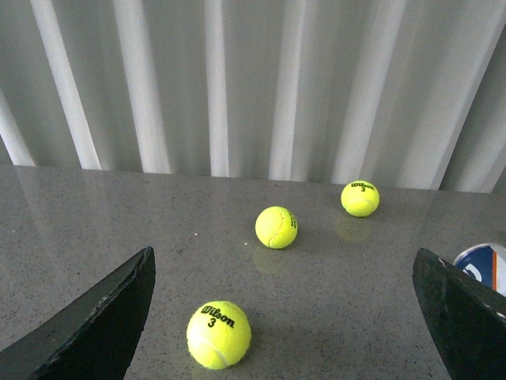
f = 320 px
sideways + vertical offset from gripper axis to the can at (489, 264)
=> 24.4cm right, then 16.2cm down.
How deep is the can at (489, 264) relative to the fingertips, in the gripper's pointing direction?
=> 17.4cm.
